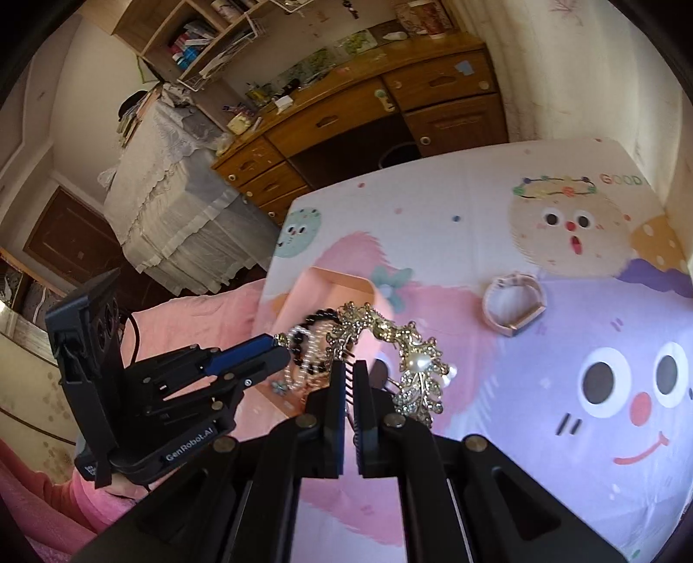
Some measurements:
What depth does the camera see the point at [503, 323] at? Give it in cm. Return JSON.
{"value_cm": 23.4}

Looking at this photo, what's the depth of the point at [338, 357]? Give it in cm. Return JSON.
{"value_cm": 13.1}

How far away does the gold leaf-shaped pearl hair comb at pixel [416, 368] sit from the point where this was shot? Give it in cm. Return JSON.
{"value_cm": 12.5}

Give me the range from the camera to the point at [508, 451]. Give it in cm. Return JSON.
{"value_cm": 18.0}

